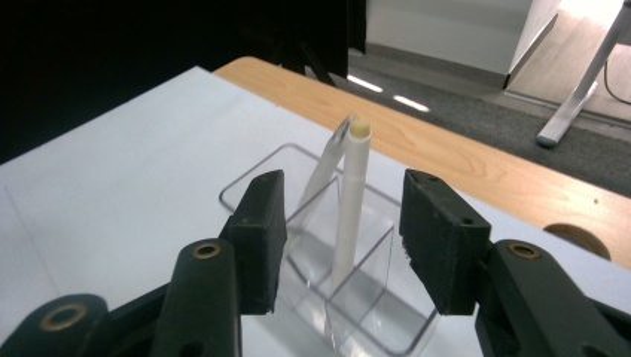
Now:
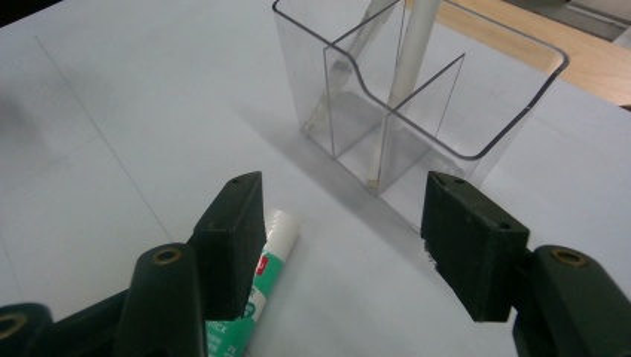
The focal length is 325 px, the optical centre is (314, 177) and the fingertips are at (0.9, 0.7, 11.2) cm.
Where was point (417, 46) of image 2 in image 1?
[351, 222]
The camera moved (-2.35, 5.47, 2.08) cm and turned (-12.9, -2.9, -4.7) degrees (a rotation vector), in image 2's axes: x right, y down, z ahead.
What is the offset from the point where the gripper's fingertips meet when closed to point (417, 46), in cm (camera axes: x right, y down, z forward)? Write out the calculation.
Same point in image 1: (351, 222)
Lens distortion: small
Corrected for the turn = (351, 222) rotated by (12.9, 2.9, 4.7) degrees = (367, 152)
Disparity in y = 152 - 46 = 106 px
Pixels from centre = 152 - 177 = -25 px
Depth = (focal length * move down - pixels from centre * move ahead) / disparity = (325 * 5.47 - (-25) * 2.08) / 106 = (1777.75 - (-52)) / 106 = 1829.75 / 106 = 17.3 cm
Right of the camera = (x - centre x) * depth / focal length = (417 - 314) * 17.3 / 325 = 5.5 cm
Down from the camera = (y - centre y) * depth / focal length = (46 - 177) * 17.3 / 325 = -7.0 cm
From the fingertips = (right, down, depth) - fingertips = (5.5, -7.0, 17.3) - (0.9, 0.7, 11.2) = (4.6, -7.7, 6.1) cm
Between the fingers? no
